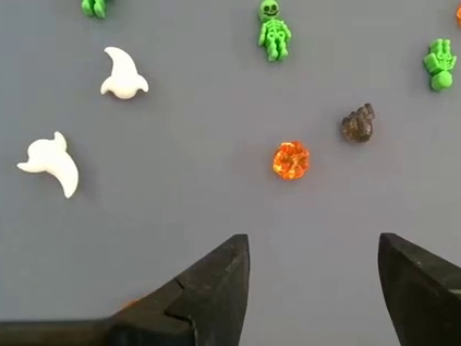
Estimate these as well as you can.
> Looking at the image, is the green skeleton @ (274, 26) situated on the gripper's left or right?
left
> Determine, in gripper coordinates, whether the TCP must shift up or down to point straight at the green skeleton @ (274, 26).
up
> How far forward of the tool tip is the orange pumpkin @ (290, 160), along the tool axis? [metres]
0.113
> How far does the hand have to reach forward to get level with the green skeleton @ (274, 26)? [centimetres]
14.1
